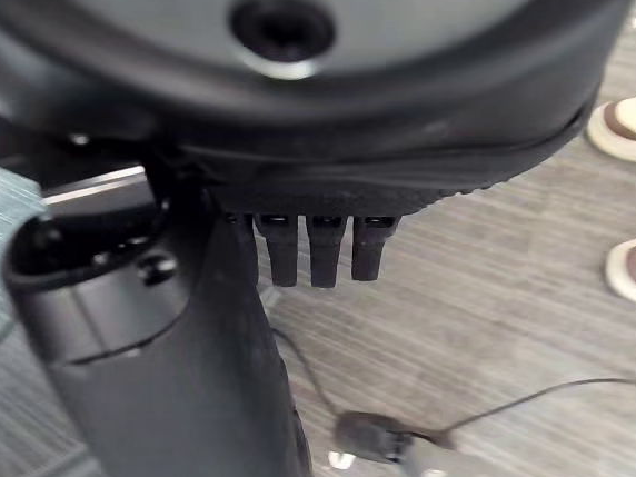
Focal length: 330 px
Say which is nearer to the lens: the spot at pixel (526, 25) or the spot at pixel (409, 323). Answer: Going with the spot at pixel (526, 25).
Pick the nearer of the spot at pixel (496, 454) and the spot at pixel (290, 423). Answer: It looks like the spot at pixel (290, 423) is nearer.
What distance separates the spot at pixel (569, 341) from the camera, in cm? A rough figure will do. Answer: Maybe 56 cm.
